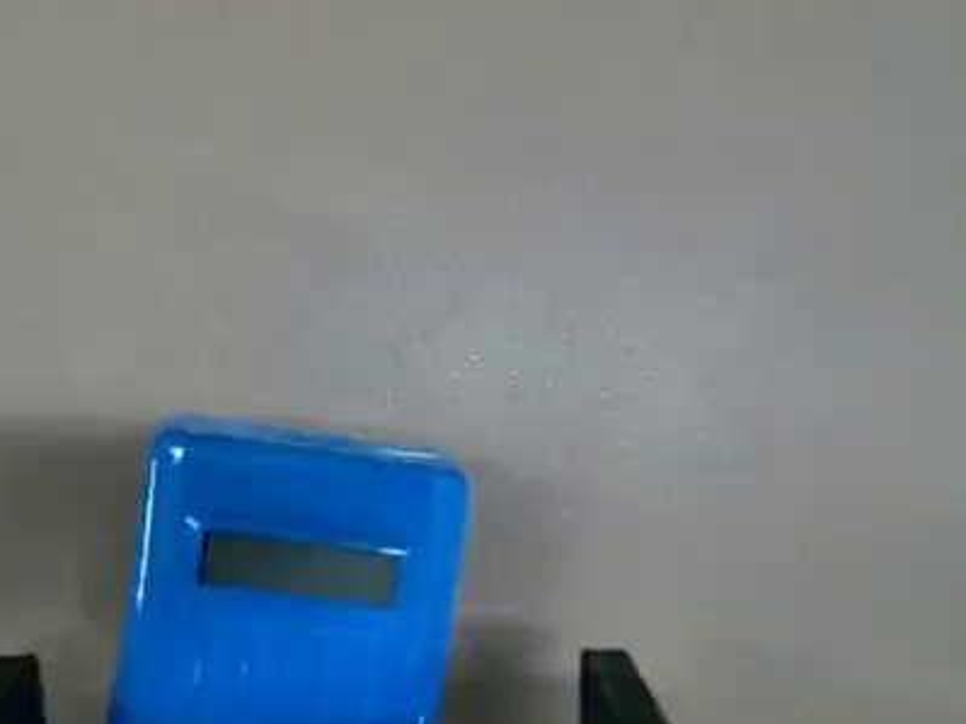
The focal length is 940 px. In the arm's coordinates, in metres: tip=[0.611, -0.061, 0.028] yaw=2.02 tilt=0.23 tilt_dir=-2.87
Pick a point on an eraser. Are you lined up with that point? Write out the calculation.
Eraser: at (282, 657)
Where the gripper would land: (319, 661)
Error right in the picture ≈ -0.005 m
Error up in the picture ≈ 0.004 m
Picture right, in the arm's axes = (cos(yaw), sin(yaw)) = (cos(2.02), sin(2.02)) = (-0.434, 0.901)
Picture up, in the arm's axes = (-sin(yaw), cos(yaw)) = (-0.901, -0.434)
Move = error right * picture right + error up * picture up = -0.005 * (-0.434, 0.901) + 0.004 * (-0.901, -0.434) = (-0.001, -0.006) m
New position = tip + move = (0.611, -0.061) + (-0.001, -0.006) = (0.610, -0.067) m
Length of the move = sqrt((-0.001)^2 + (-0.006)^2) = 0.006 m
Lined up (within 0.02 m)? 0.006 < 0.02, so yes
